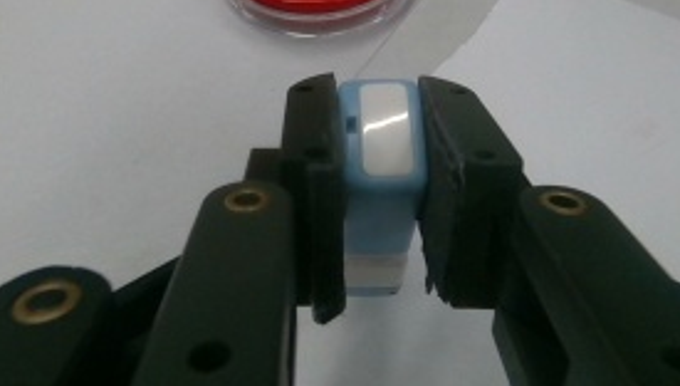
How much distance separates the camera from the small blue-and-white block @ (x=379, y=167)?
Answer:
around 0.101 meters
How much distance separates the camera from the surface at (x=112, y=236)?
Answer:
around 0.166 meters
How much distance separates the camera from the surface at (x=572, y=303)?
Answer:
around 0.063 meters
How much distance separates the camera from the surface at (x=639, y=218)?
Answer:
around 0.164 meters
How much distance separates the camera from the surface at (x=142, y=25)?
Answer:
around 0.205 meters
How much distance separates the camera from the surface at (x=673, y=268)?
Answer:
around 0.157 meters
